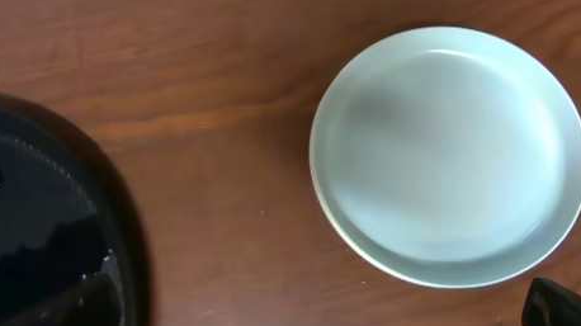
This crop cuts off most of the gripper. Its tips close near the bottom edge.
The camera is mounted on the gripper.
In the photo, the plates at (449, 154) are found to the right of the gripper.
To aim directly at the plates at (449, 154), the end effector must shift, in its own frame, down.
